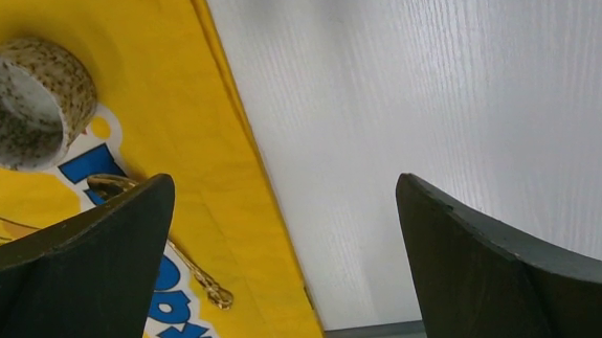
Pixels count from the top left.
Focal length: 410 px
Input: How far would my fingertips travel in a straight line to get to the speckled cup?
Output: 190mm
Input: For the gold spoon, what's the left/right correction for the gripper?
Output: left 116mm
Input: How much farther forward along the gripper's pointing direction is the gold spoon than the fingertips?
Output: 58mm
